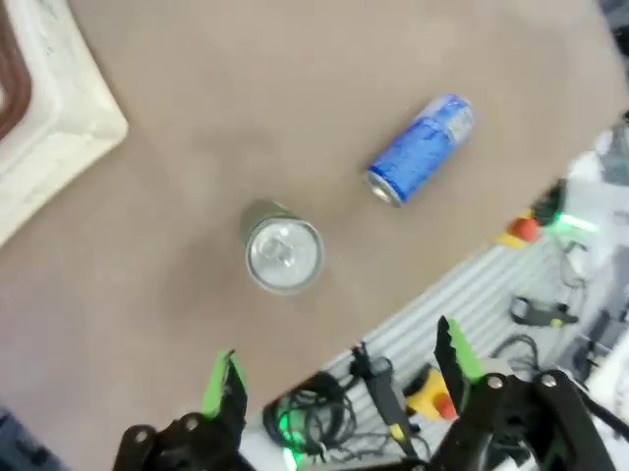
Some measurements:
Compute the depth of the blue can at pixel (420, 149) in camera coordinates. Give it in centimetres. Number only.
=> 33.0
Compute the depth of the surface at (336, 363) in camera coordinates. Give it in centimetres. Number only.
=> 55.5
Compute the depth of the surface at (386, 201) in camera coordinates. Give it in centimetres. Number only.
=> 38.3
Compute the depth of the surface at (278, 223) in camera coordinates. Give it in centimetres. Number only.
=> 22.9
